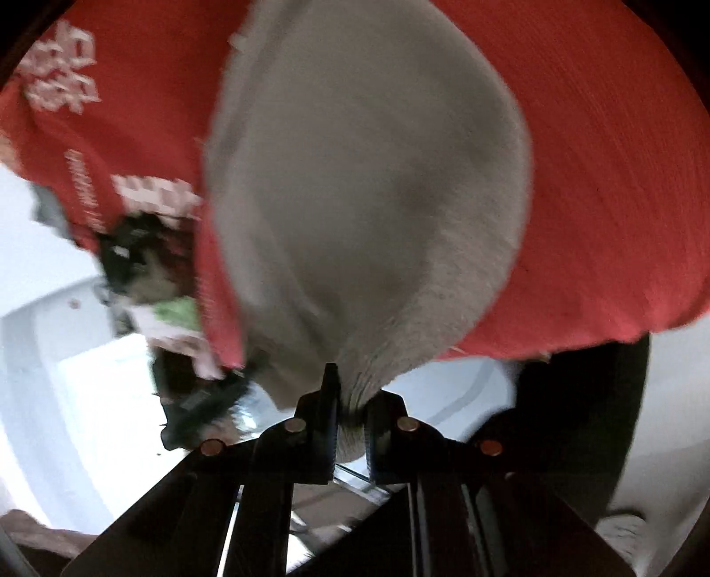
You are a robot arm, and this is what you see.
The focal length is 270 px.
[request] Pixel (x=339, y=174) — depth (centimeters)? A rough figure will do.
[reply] about 13 centimeters
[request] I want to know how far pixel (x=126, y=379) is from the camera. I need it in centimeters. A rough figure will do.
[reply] about 327 centimeters
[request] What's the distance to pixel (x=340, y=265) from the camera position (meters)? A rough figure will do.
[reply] about 0.14 meters
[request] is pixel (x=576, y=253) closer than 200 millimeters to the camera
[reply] yep
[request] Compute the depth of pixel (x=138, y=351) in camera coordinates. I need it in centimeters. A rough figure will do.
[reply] about 353 centimeters
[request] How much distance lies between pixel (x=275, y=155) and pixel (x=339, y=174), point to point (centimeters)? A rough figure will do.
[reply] about 7 centimeters
